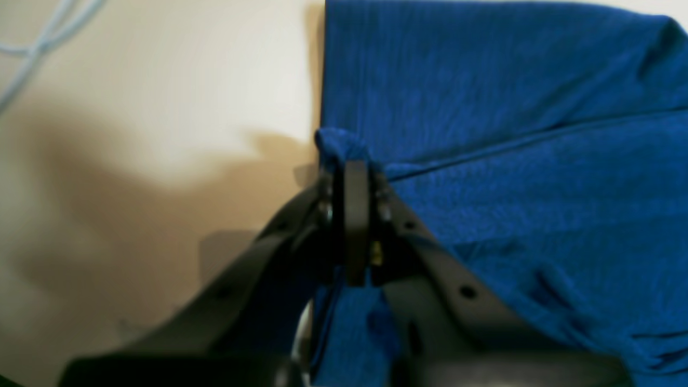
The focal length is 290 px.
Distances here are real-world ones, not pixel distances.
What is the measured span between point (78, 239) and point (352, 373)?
18.5 cm

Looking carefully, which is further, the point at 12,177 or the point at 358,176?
the point at 12,177

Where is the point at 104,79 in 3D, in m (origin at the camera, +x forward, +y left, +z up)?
(0.172, 0.140, 0.067)

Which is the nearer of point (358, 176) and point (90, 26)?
point (358, 176)

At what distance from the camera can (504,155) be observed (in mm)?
145

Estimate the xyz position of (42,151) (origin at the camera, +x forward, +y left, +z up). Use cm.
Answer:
(18.0, 18.5, 2.6)

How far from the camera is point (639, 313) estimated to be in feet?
0.48

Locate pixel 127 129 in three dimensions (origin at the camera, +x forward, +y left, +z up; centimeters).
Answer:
(17.1, 12.5, 3.7)

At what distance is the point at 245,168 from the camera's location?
0.543ft

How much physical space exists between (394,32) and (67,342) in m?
0.27

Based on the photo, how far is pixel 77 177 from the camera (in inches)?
7.01

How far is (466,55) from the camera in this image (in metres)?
0.14

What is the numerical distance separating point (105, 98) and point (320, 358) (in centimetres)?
19.5

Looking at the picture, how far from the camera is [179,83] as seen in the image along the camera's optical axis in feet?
0.54

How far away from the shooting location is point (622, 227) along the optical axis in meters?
0.15

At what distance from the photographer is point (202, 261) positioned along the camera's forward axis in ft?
0.57

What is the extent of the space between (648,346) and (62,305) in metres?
0.34

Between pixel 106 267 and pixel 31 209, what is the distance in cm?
6.0

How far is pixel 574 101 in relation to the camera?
0.468ft

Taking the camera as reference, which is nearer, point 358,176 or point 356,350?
point 358,176

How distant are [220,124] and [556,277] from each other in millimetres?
195
